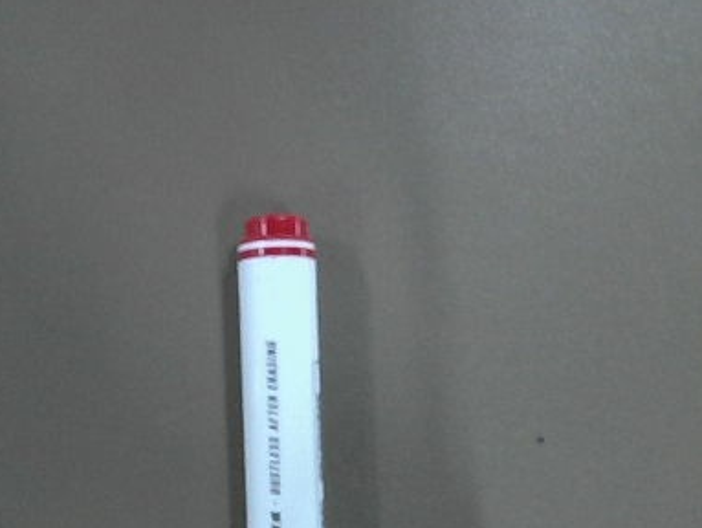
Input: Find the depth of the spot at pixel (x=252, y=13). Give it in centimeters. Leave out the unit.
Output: 18.7
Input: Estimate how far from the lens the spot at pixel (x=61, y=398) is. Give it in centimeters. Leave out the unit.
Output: 17.0
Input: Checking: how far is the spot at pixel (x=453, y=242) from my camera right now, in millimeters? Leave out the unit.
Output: 184
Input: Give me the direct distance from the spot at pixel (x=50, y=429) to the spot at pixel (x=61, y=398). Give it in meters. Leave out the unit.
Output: 0.007
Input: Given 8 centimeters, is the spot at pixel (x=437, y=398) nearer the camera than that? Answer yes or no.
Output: no
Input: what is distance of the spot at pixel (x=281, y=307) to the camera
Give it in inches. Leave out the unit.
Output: 6.5
